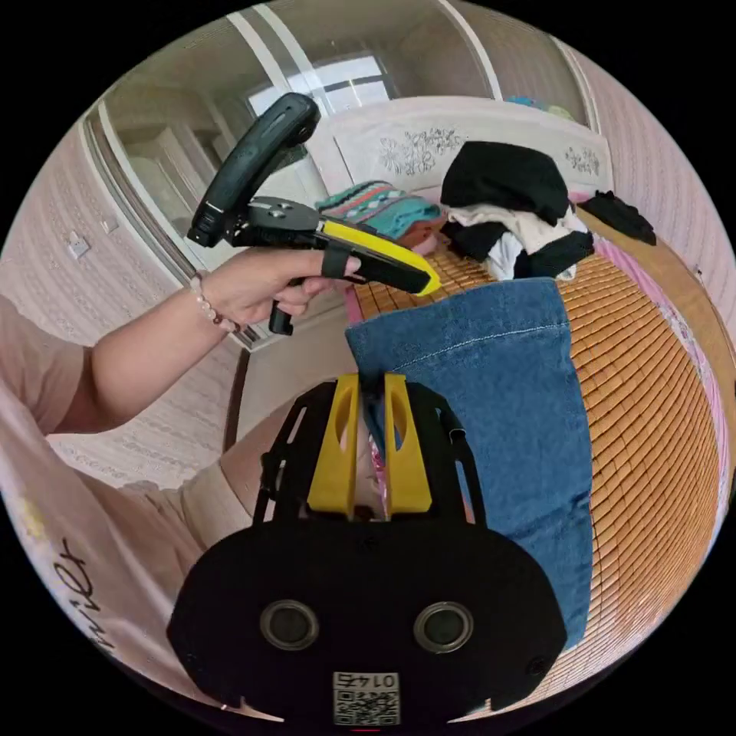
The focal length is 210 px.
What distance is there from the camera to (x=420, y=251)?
1.556 ft

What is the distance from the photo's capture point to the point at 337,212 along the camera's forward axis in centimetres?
47.1

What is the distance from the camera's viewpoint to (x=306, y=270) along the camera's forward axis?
0.138 metres

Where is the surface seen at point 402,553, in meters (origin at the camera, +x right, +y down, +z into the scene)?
(0.008, 0.043, 0.042)

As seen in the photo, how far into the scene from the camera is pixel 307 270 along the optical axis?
0.455 feet

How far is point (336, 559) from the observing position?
0.134 ft

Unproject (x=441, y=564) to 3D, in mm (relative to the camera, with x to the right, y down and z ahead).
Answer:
(18, 45, 38)

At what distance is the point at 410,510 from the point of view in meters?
0.058

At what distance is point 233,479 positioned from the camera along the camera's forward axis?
24.7cm

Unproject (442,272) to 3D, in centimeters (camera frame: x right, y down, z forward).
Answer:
(17.5, -24.7, 46.0)

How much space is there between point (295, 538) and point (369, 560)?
0.064 feet

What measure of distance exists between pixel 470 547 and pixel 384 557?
0.074ft

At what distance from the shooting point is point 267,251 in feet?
0.433

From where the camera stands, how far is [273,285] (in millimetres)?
144
